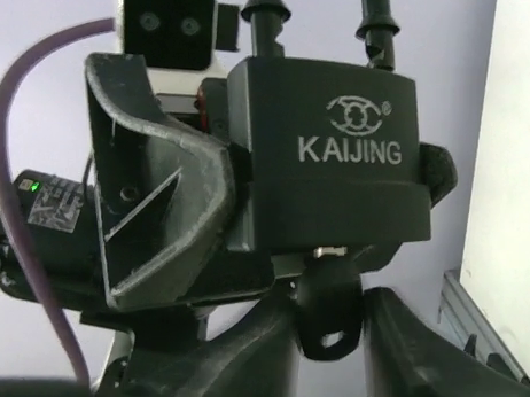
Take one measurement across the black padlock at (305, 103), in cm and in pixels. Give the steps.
Real span ≈ 5.1 cm
Endpoints: (229, 105), (417, 102)
Span in the image = sqrt((417 - 229)^2 + (105 - 102)^2) = 188 px
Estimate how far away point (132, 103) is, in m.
0.176
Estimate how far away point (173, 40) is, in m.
0.235
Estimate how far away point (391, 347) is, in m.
0.094
